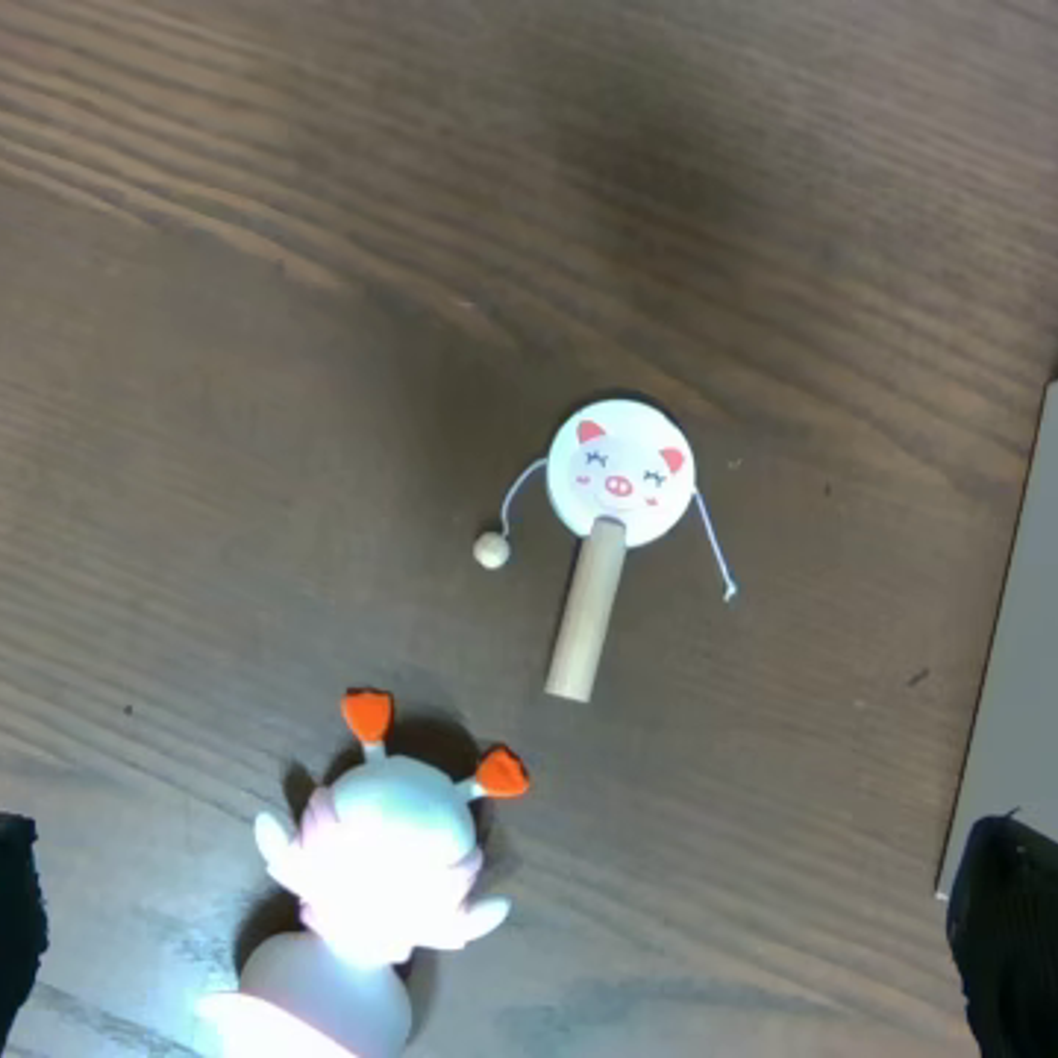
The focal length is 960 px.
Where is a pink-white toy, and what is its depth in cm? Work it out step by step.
Position in the image: (380, 856)
Endpoints: (268, 863), (490, 929)
Span in pixels = √((490 - 268)² + (929 - 863)²) = 232 px
Real span ≈ 6.9 cm
Depth = focal length × real span / span in pixels = 960 × 6.9 / 232 = 28.6 cm
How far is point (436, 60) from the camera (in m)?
0.35
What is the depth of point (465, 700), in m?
0.32
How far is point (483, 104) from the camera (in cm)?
34.7
